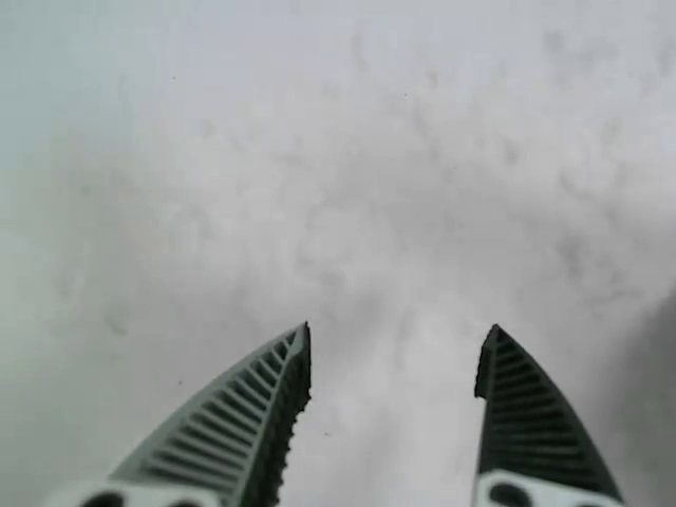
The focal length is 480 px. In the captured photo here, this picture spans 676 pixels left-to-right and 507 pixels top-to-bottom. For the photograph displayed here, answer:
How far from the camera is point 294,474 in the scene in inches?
5.91

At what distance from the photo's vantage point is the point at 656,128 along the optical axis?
0.467ft

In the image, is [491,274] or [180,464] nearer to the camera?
[180,464]

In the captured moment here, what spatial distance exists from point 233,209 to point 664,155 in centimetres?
13.3

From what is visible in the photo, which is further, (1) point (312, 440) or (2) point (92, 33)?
(2) point (92, 33)

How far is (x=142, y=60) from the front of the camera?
17.3 cm

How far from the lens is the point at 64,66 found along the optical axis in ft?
0.584

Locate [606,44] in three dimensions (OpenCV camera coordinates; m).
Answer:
(0.085, -0.062, 0.146)

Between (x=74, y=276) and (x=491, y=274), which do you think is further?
(x=74, y=276)

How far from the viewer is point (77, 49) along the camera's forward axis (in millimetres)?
178

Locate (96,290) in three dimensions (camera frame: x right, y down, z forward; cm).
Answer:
(-8.0, 1.5, 16.9)

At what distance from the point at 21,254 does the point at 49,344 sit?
3.5cm

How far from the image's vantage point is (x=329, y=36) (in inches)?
6.38

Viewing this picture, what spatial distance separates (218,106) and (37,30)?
0.080 meters

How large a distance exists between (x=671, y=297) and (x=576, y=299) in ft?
0.085

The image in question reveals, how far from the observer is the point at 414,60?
0.514ft

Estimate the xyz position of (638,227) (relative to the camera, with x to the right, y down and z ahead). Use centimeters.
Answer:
(9.1, -0.6, 14.1)

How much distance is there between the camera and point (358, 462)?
14.7 cm

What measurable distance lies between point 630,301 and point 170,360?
0.144 m

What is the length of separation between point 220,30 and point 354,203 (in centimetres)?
7.8

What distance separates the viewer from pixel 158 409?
0.525ft

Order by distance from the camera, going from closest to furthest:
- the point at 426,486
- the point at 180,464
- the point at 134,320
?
the point at 180,464, the point at 426,486, the point at 134,320

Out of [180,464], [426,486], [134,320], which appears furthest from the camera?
[134,320]
